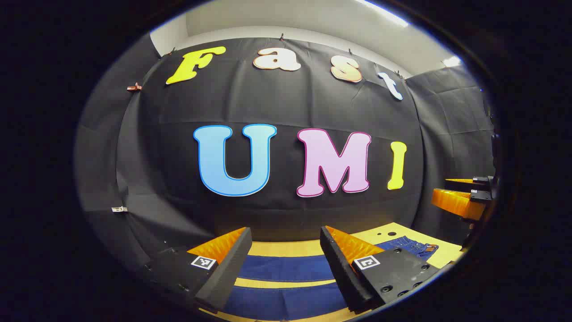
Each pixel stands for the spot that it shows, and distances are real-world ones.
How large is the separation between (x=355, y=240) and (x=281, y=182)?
436mm

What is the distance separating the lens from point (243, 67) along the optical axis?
47.2cm

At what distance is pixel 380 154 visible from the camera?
59.8cm

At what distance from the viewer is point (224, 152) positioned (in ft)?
1.557

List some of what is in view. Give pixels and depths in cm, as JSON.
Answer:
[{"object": "tabletop", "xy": [386, 233], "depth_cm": 60.9}]

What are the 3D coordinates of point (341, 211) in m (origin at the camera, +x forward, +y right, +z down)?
(0.608, 0.264, 0.261)

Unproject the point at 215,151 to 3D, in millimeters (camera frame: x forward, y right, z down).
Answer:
(466, -251, -47)

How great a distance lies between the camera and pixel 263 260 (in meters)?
0.452

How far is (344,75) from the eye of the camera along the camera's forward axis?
0.549m

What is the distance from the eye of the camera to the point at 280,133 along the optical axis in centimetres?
52.0

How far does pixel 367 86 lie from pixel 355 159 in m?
0.474

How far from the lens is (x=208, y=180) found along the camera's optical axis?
1.530 ft

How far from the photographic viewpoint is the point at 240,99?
48.5 cm

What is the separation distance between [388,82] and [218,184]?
1.113 metres

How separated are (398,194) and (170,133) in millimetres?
1237
